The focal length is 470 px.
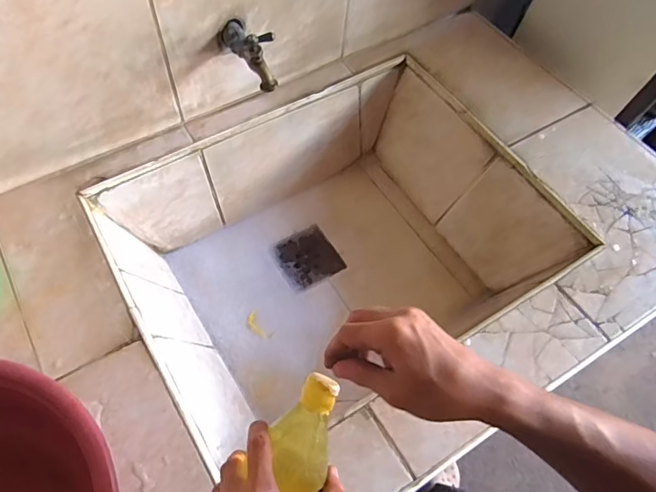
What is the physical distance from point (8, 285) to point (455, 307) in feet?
2.179

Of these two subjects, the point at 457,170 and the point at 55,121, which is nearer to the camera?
the point at 55,121

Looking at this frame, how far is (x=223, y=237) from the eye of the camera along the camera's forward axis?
2.745 feet

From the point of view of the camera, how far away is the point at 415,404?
1.034ft

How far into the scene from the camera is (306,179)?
0.885 meters

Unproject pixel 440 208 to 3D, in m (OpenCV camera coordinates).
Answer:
(0.202, -0.067, 0.860)

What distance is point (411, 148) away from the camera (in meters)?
0.878

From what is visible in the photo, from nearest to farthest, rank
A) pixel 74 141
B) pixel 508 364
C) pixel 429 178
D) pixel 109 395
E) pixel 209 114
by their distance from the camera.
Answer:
1. pixel 109 395
2. pixel 508 364
3. pixel 74 141
4. pixel 209 114
5. pixel 429 178

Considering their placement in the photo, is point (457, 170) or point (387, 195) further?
point (387, 195)

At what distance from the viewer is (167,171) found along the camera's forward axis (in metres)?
0.714

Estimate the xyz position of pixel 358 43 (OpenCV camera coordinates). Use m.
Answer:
(0.051, -0.357, 0.839)

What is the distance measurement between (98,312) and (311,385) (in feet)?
1.104

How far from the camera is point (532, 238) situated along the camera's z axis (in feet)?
2.428

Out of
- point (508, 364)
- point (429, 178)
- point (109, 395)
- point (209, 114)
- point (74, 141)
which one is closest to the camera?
point (109, 395)

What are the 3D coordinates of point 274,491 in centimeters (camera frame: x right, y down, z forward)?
(-3.9, 17.4, 32.3)

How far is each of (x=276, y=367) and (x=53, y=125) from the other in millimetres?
468

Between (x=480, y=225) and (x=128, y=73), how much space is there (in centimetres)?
57.9

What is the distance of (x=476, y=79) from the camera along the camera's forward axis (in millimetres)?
841

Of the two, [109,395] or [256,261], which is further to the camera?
[256,261]

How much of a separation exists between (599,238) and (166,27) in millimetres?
652

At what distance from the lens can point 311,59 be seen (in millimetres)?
799

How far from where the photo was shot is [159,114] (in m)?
0.704

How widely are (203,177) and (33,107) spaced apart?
10.04 inches
